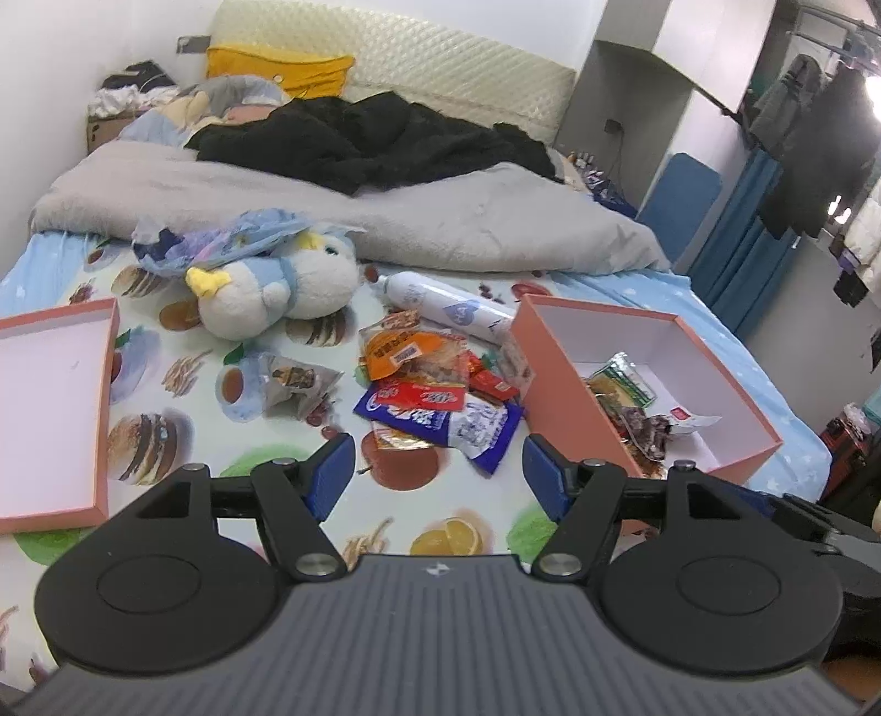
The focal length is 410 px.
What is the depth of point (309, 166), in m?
0.732
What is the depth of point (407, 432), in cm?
45.4
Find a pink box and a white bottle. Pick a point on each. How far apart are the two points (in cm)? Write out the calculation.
Pink box: at (677, 369), depth ≈ 64.3 cm
White bottle: at (439, 302), depth ≈ 60.0 cm
Offset across the image ≈ 43.3 cm
Depth offset = 64.3 - 60.0 = 4.3 cm
Total distance = √(offset across the image² + depth offset²) = √(43.3² + 4.3²) = 43.5 cm
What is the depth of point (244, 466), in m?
0.363
